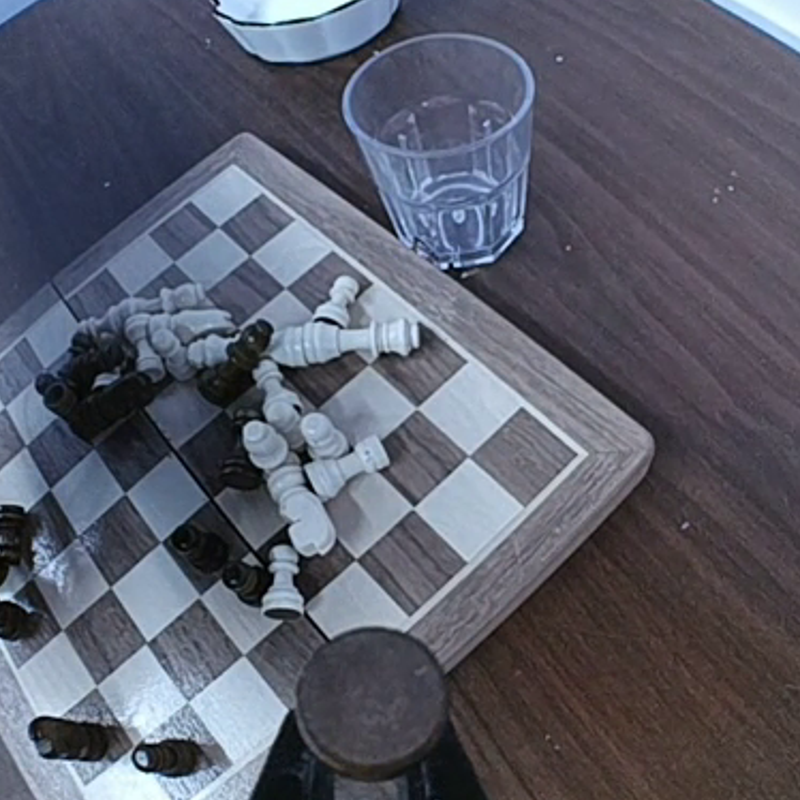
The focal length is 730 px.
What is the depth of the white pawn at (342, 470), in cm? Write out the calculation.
Physical span ≈ 3.1 cm
Endpoints: (311, 486), (383, 449)
Apparent span = √((383 − 311)² + (486 − 449)²) = 81 px
Depth = focal length × physical span ÷ apparent span = 730 × 3.1 ÷ 81 = 27.9 cm
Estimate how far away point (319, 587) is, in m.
0.266
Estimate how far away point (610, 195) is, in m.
0.359
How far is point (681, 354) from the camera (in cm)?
30.7
